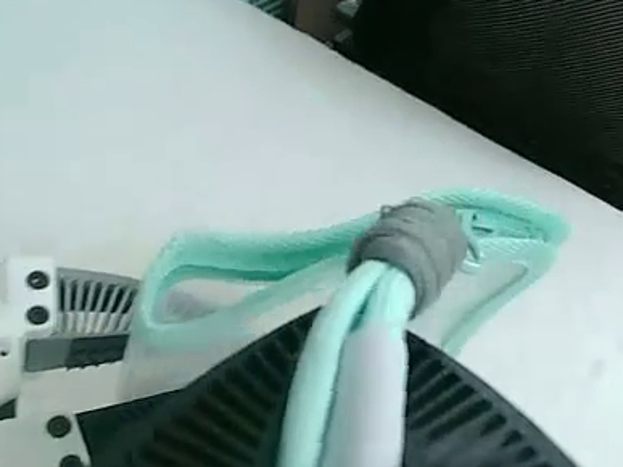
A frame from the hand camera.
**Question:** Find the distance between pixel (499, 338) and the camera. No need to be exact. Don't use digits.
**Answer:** forty-three centimetres

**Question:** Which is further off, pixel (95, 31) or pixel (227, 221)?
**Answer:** pixel (95, 31)

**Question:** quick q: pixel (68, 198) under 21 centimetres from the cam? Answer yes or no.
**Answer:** no

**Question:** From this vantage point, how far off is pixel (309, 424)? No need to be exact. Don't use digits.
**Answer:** eleven centimetres

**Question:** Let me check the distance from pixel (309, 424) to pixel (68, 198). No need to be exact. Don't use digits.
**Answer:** thirty-five centimetres

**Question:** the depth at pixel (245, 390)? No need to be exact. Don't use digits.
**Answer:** eleven centimetres

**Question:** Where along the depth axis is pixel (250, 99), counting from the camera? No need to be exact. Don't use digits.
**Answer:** fifty-two centimetres

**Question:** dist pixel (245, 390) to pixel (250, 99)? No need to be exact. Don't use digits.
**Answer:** forty-three centimetres

